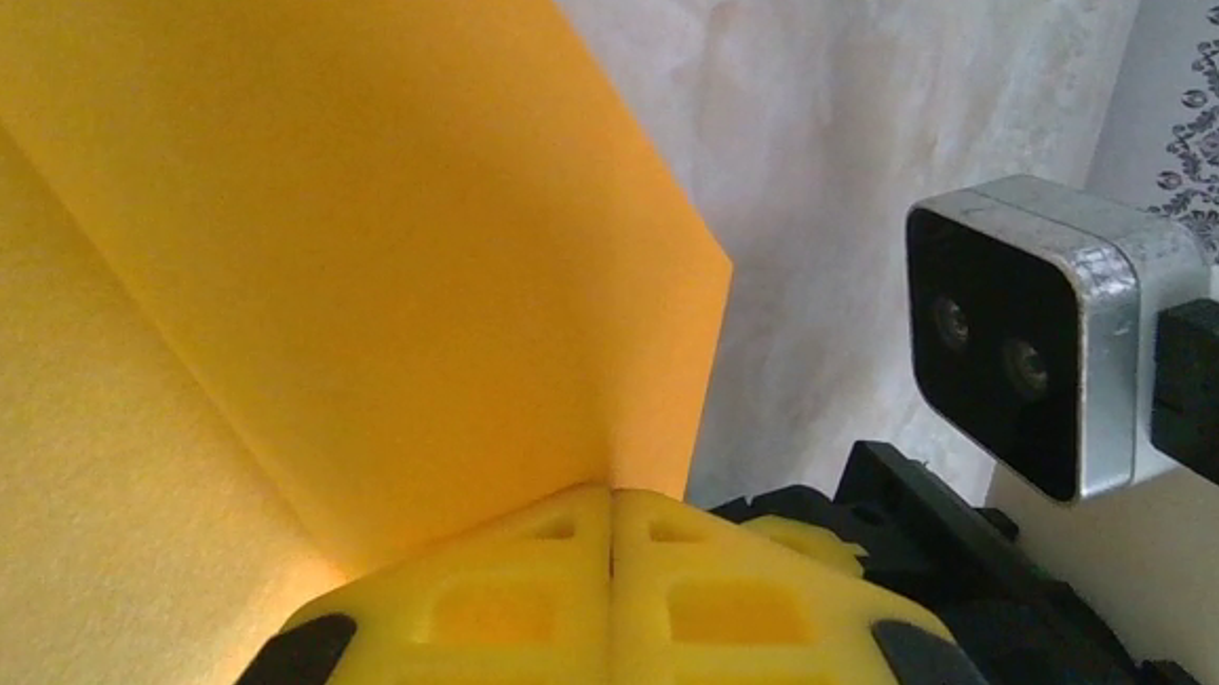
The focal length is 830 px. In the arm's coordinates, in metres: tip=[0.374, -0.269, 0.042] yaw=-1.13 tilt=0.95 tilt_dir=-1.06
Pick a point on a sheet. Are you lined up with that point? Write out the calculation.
Sheet: at (260, 140)
Spot straight below the gripper: (451, 447)
Gap right in the picture ≈ -0.027 m
Gap up in the picture ≈ 0.049 m
Picture right, in the arm's axes = (cos(yaw), sin(yaw)) = (cos(-1.13), sin(-1.13)) = (0.427, -0.904)
Picture up, in the arm's axes = (-sin(yaw), cos(yaw)) = (0.904, 0.427)
Move = gap right × picture right + gap up × picture up = -0.027 × (0.427, -0.904) + 0.049 × (0.904, 0.427) = (0.033, 0.045) m
New position = tip + move = (0.374, -0.269) + (0.033, 0.045) = (0.407, -0.224) m
Distance to move = √(0.033² + 0.045²) = 0.056 m
Lined up (within 0.02 m)? 0.056 ≥ 0.02, so no
